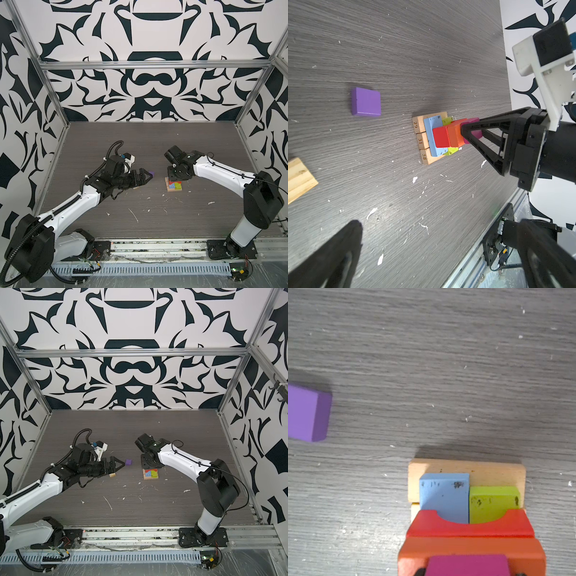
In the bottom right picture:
the point at (468, 420) camera distance - 16.2 centimetres.
d(the orange block at (472, 546), the point at (358, 309)) - 15.0 centimetres.
farthest of the point at (414, 454) and the orange block at (472, 546) - The point at (414, 454).
range the point at (566, 496) to the point at (414, 454) - 10.9 centimetres.
lens-to-point at (447, 563) distance - 8.8 centimetres.
